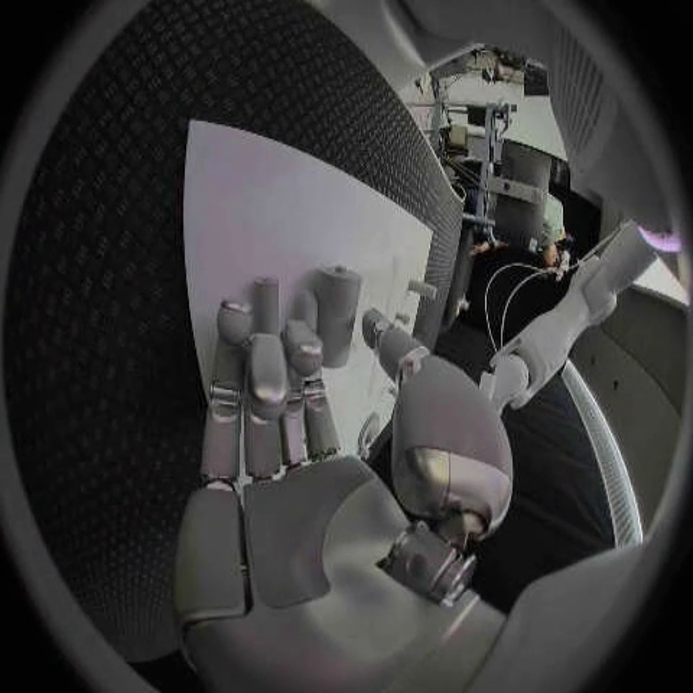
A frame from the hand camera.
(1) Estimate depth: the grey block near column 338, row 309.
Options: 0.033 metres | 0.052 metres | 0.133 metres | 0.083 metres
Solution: 0.133 metres
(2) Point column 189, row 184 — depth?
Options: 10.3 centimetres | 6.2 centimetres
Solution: 6.2 centimetres
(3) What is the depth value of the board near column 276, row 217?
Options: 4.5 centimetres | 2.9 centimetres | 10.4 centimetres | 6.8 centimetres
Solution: 10.4 centimetres
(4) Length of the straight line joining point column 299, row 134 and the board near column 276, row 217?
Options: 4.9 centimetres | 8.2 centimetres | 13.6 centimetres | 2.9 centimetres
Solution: 4.9 centimetres
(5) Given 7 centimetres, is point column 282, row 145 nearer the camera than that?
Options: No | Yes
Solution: No
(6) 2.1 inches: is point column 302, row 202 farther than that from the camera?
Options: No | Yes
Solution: Yes
